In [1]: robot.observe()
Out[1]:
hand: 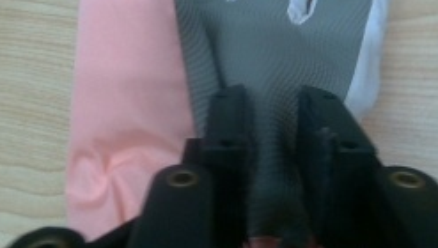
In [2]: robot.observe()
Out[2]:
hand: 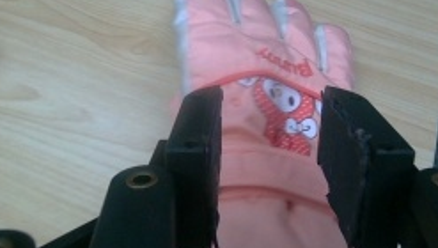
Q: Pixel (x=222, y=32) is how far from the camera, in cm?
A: roughly 19.1 cm
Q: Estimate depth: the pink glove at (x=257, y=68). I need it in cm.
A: roughly 18.4 cm
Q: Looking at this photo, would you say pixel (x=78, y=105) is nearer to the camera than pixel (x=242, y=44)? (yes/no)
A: no
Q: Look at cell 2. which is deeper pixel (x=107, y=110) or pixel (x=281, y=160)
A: pixel (x=107, y=110)
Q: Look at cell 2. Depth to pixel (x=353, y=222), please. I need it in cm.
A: roughly 7.8 cm
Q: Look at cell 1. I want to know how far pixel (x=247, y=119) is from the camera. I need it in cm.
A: roughly 9.0 cm
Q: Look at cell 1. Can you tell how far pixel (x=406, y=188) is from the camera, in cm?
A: roughly 6.7 cm
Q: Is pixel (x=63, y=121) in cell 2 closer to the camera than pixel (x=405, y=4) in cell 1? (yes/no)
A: no
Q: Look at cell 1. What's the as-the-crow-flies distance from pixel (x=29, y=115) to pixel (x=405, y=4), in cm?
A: roughly 17.0 cm
